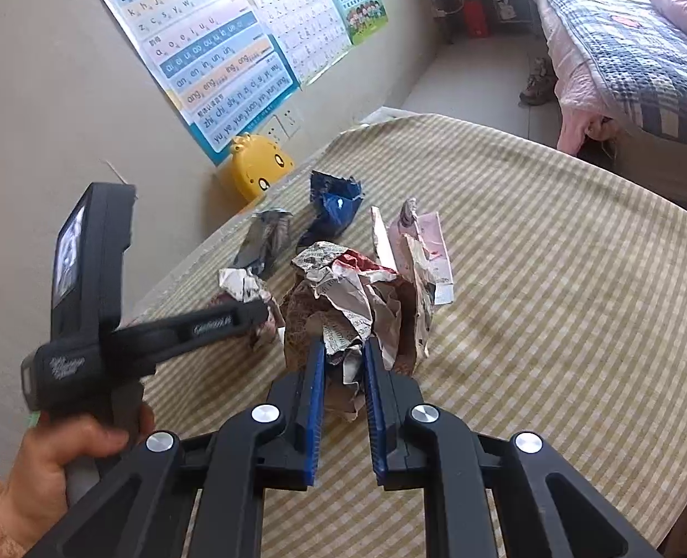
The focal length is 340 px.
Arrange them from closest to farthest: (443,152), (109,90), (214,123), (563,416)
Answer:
(563,416), (443,152), (109,90), (214,123)

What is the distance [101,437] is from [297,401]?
0.12 m

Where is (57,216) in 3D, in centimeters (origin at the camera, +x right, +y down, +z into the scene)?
(-52.0, -10.7, 44.8)

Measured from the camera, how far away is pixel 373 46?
3.871 ft

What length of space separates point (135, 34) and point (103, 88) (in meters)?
0.14

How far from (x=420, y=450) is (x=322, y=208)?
0.26 m

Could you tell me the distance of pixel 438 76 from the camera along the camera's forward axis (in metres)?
1.52

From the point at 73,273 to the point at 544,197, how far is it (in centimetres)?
34.1

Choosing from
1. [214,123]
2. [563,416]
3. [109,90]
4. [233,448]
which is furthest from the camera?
[214,123]

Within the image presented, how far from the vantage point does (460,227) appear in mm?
276

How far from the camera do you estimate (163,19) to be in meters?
0.50

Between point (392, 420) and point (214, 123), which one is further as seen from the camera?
point (214, 123)

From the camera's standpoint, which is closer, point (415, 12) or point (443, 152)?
point (443, 152)

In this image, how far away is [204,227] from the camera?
2.427 feet

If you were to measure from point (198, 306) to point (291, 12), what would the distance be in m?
0.95

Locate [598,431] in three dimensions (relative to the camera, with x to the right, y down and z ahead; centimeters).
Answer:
(14.9, 9.1, 14.2)

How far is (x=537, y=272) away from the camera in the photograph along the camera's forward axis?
0.22m

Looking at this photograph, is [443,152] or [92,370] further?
[443,152]

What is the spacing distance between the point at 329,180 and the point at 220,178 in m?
0.53

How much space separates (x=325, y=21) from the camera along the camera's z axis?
0.92 meters

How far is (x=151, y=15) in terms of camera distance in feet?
1.56

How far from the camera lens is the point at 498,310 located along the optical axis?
8.62 inches

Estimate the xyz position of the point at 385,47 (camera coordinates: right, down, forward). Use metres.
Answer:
(0.191, -1.032, 1.256)
